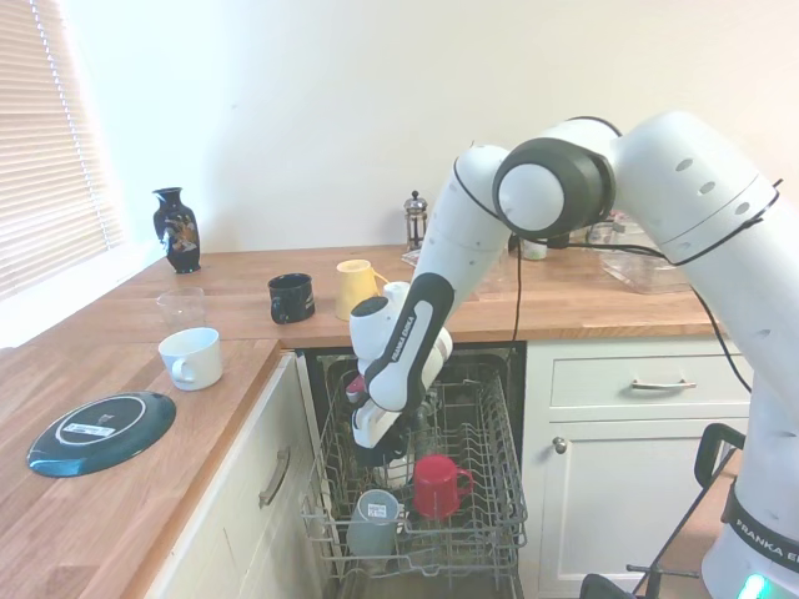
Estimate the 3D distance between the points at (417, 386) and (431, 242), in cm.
21.7
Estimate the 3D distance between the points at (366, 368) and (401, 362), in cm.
16.1
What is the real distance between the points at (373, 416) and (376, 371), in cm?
15.7
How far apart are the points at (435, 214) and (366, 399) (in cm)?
37.6
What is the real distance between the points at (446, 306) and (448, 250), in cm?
7.6
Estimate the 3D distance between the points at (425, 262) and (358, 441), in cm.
39.1
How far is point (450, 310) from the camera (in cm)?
68.1
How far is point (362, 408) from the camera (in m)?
0.879
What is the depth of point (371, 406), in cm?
89.7
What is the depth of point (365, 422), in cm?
87.7
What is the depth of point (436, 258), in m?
0.677
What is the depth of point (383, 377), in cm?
75.5
